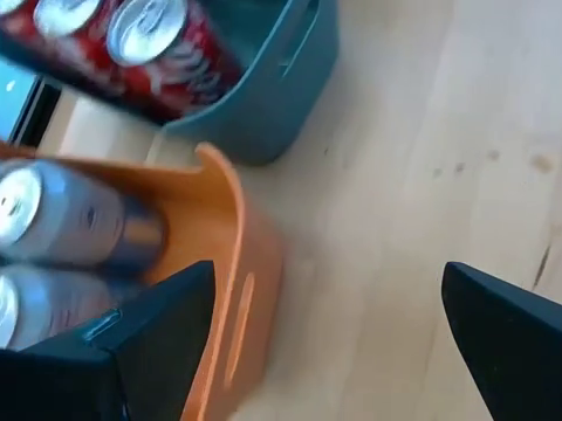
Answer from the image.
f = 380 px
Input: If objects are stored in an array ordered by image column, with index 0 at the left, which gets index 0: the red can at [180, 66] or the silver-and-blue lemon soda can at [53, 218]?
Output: the silver-and-blue lemon soda can
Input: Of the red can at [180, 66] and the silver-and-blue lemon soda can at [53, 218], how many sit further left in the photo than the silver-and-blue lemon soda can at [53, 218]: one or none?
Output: none
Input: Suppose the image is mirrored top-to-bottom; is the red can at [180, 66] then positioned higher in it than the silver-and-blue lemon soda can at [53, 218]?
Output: no
